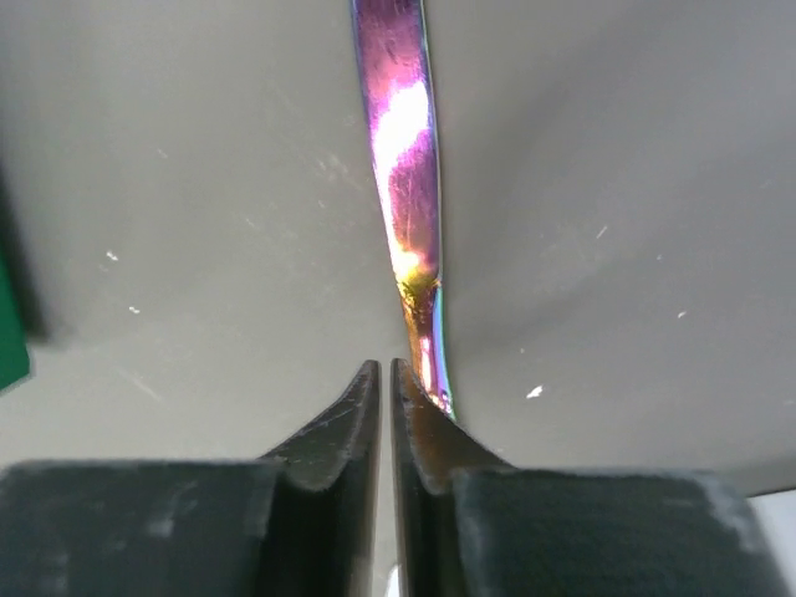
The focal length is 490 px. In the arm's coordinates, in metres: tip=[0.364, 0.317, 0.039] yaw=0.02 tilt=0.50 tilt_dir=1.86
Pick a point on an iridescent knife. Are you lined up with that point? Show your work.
Iridescent knife: at (388, 25)
Where the gripper would land: (394, 340)
Gap right in the picture ≈ -0.001 m
Gap up in the picture ≈ 0.094 m
Picture right, in the arm's axes = (cos(yaw), sin(yaw)) = (cos(0.02), sin(0.02)) = (1.000, 0.020)
Picture up, in the arm's axes = (-sin(yaw), cos(yaw)) = (-0.020, 1.000)
Move = gap right × picture right + gap up × picture up = -0.001 × (1.000, 0.020) + 0.094 × (-0.020, 1.000) = (-0.003, 0.094) m
Target = tip + move = (0.364, 0.317) + (-0.003, 0.094) = (0.361, 0.411) m
Distance to move = √((-0.003)² + 0.094²) = 0.094 m
Lined up (within 0.02 m)? 0.094 ≥ 0.02, so no
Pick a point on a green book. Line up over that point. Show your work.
Green book: at (15, 363)
Where the gripper would land: (394, 340)
Gap right in the picture ≈ -0.139 m
Gap up in the picture ≈ -0.014 m
Picture right, in the arm's axes = (cos(yaw), sin(yaw)) = (cos(0.02), sin(0.02)) = (1.000, 0.020)
Picture up, in the arm's axes = (-sin(yaw), cos(yaw)) = (-0.020, 1.000)
Move = gap right × picture right + gap up × picture up = -0.139 × (1.000, 0.020) + (-0.014) × (-0.020, 1.000) = (-0.139, -0.017) m
Target = tip + move = (0.364, 0.317) + (-0.139, -0.017) = (0.225, 0.300) m
Distance to move = √((-0.139)² + (-0.017)²) = 0.140 m
Lined up to begin with (within 0.02 m)? 0.140 ≥ 0.02, so no
